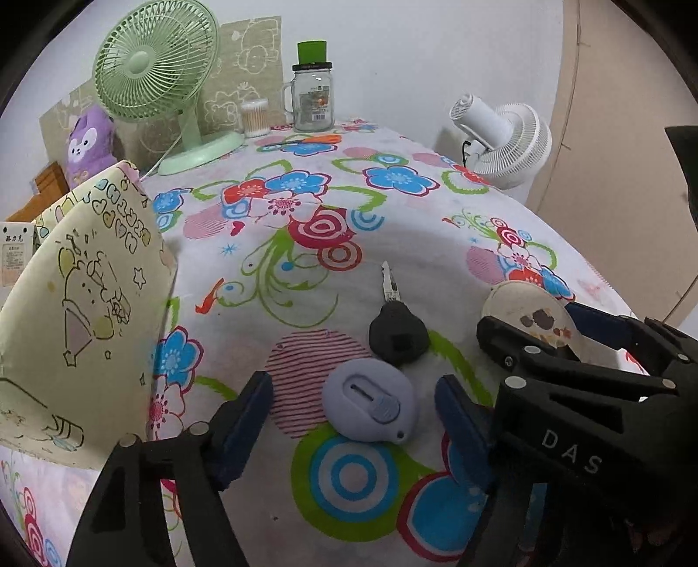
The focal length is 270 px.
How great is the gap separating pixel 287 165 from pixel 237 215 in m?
0.126

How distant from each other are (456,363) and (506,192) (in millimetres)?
1169

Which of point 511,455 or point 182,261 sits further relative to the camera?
point 182,261

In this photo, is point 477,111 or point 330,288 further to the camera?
point 477,111

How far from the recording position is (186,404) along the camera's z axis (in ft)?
0.365

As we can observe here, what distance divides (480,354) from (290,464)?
0.109m

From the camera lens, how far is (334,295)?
0.159 meters

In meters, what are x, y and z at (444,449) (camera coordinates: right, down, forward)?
(0.041, 0.064, 0.101)

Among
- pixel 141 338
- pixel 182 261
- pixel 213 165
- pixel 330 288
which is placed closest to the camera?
pixel 141 338

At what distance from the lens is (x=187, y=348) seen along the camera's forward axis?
0.132 m

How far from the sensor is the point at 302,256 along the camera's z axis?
182 millimetres

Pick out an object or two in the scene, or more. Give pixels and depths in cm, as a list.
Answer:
- lilac gadget (369, 404): 10.7 cm
- black key (397, 334): 13.6 cm

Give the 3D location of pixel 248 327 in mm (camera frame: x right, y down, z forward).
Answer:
(-58, 13, 143)

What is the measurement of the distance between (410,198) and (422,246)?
7.6cm

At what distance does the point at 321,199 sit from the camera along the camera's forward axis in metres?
0.236

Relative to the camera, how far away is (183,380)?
12.0cm

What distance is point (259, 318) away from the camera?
0.148m

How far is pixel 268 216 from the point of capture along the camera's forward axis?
21.7 centimetres
